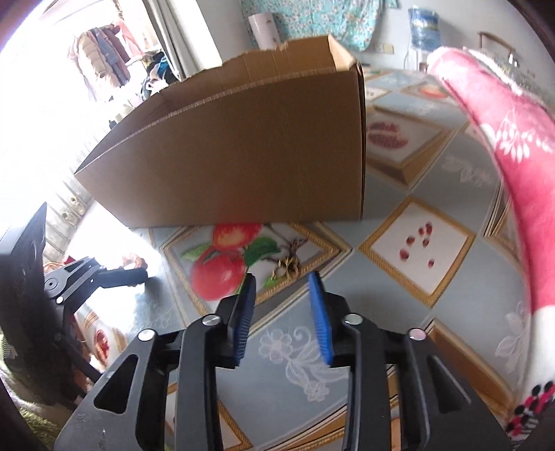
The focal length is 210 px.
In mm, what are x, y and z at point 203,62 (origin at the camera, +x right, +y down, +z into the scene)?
(-672, -1385, 1282)

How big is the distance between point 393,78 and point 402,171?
0.303m

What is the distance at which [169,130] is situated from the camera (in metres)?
0.100

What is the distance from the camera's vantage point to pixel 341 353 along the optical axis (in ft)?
0.212

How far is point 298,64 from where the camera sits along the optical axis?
8.77 inches

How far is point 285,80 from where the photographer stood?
2.91 inches

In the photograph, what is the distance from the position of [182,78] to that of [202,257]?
6.235 ft

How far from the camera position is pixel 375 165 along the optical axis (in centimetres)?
18.2

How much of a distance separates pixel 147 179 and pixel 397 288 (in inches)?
7.71

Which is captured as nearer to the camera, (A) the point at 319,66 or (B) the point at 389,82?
(A) the point at 319,66

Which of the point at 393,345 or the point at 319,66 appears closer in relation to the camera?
the point at 393,345

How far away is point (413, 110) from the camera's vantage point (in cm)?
22.1

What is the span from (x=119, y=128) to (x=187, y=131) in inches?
8.88

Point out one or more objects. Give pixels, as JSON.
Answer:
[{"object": "pink flowered blanket", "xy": [503, 121]}]

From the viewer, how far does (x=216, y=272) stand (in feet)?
0.528

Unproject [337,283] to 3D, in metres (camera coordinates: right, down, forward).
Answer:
(0.035, 0.036, 0.132)

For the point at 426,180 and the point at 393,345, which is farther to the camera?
the point at 426,180

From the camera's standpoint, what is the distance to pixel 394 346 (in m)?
0.065
